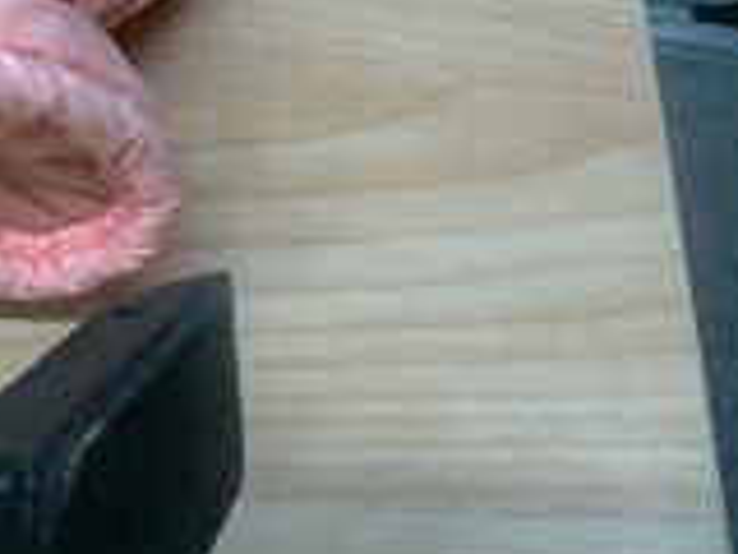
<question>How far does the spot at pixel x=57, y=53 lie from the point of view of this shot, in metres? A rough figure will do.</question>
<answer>~0.12 metres</answer>
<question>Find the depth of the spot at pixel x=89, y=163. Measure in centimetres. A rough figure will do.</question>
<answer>~13 centimetres</answer>
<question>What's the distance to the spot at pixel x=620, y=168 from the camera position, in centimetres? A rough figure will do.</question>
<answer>~17 centimetres</answer>
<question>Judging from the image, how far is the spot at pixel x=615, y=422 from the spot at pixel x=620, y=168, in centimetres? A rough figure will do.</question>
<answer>~5 centimetres</answer>
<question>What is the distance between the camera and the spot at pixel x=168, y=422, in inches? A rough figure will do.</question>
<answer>~3 inches</answer>
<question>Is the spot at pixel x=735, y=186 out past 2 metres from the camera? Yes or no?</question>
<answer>No</answer>
